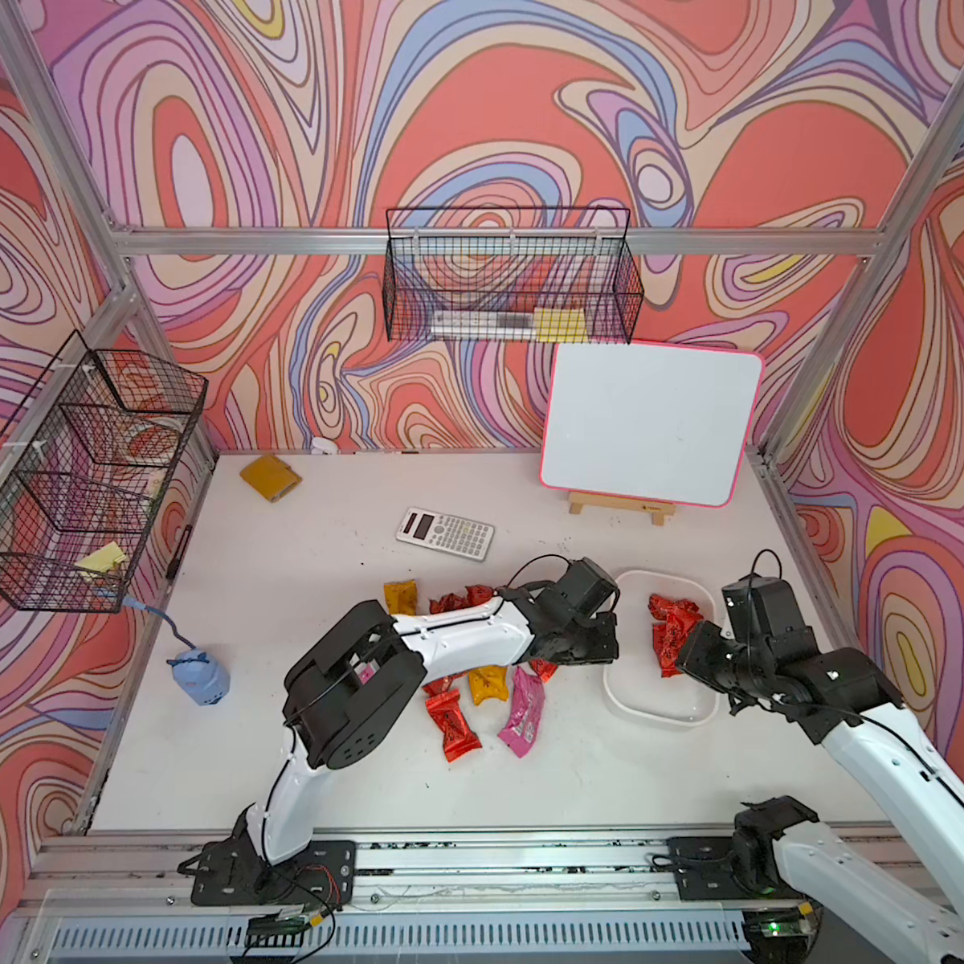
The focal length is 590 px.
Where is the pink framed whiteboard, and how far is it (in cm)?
(658, 422), 104.2 cm
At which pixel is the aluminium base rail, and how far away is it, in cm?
(549, 897), 74.1 cm
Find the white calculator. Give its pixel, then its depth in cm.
(435, 532), 108.2 cm
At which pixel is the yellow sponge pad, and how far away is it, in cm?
(268, 475), 118.1 cm
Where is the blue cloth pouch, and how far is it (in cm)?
(206, 683), 85.7 cm
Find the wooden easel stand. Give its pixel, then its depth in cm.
(659, 512), 106.8 cm
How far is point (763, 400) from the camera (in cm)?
118.1
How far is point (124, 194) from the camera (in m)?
0.866
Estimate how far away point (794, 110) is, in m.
0.798
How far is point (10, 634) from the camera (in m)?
0.730
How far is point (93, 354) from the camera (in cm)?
83.1
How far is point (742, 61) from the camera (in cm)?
76.4
